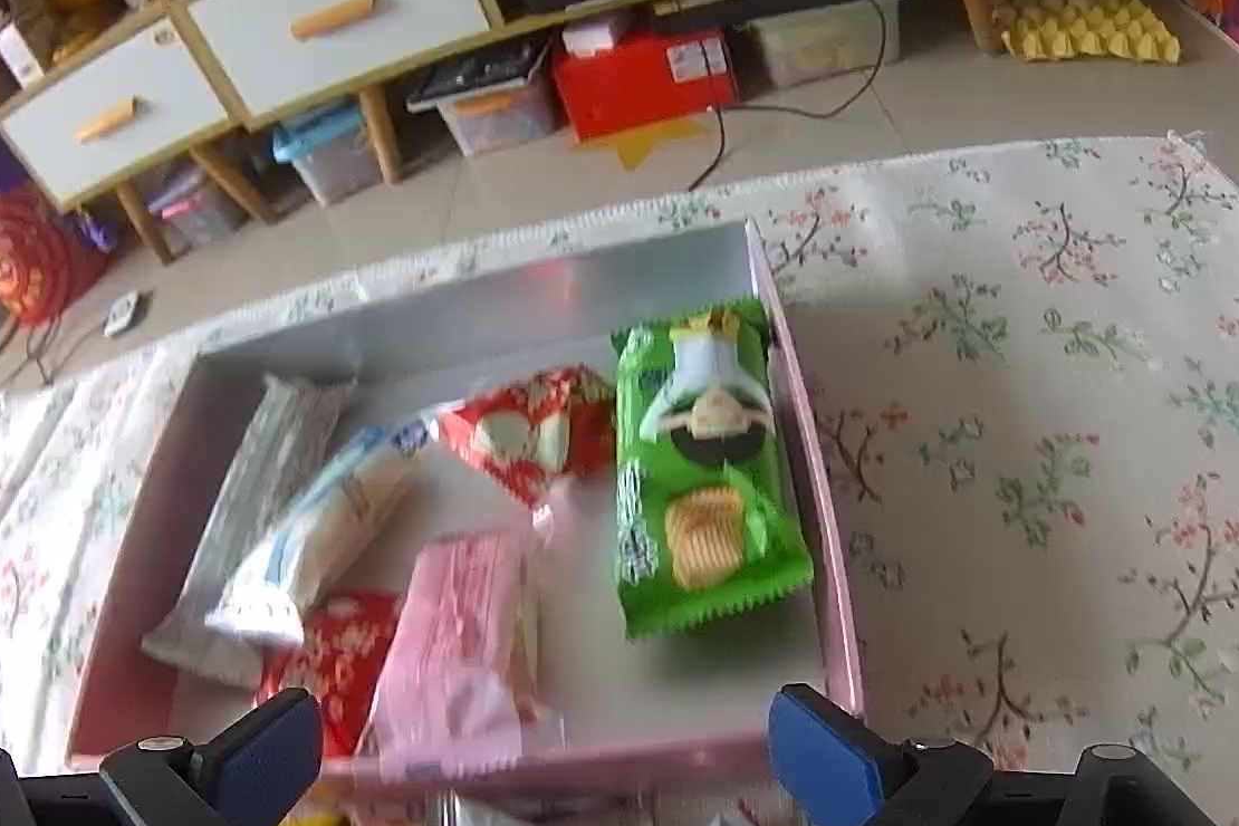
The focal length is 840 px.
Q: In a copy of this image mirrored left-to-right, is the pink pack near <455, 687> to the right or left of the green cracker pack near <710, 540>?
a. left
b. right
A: b
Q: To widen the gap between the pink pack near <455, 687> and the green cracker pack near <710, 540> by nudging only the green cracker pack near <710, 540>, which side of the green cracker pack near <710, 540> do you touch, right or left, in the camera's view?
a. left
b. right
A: a
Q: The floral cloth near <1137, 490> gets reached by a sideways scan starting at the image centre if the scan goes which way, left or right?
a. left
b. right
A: b
